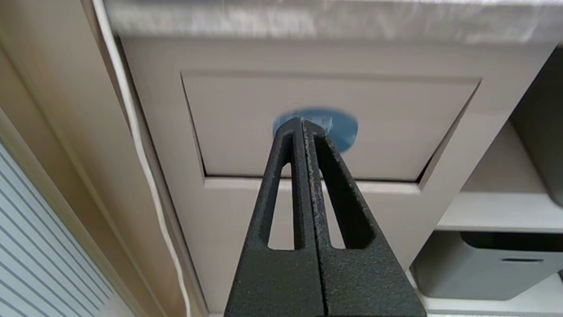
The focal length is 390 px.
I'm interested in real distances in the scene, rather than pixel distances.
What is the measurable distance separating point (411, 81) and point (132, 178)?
335 millimetres

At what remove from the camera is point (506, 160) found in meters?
0.724

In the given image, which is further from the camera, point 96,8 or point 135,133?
point 135,133

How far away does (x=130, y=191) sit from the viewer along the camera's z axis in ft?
1.601

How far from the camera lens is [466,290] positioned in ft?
3.003

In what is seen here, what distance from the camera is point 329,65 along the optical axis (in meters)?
0.386

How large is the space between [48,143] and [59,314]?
0.777 feet

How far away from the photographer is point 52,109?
1.141 ft

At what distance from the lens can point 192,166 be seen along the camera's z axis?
1.681ft

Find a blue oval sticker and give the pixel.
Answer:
(331, 128)

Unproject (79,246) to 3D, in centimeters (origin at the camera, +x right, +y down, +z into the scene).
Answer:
(-25.8, 11.1, 48.9)

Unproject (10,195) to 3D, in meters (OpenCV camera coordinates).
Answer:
(-0.249, 0.034, 0.349)

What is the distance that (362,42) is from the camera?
36.1 cm

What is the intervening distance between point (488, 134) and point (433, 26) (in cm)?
20.4

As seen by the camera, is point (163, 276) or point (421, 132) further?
point (163, 276)

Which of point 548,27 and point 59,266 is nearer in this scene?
point 548,27

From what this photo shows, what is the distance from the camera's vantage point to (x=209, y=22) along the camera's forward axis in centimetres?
30.7

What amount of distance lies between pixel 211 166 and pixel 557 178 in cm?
55.4
